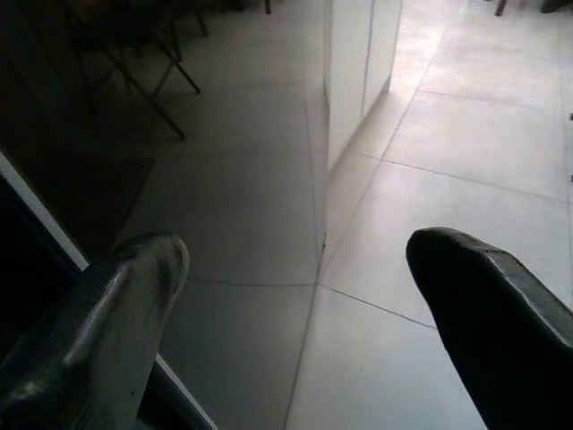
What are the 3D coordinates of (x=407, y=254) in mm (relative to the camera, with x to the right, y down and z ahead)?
(37, 14, 109)

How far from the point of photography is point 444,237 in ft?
0.299

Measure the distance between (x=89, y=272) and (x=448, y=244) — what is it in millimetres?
82

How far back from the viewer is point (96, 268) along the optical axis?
0.075 metres

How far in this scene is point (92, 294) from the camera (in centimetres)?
6.7

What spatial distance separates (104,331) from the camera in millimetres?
63

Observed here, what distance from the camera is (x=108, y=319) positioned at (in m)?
0.065

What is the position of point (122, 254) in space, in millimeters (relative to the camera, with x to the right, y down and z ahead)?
(-36, 10, 80)

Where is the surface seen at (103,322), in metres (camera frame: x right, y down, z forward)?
(-0.033, 0.020, 0.064)

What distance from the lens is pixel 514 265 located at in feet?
0.246

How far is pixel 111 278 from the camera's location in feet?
0.231

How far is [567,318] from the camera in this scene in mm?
62

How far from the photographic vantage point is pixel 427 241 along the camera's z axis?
97 millimetres
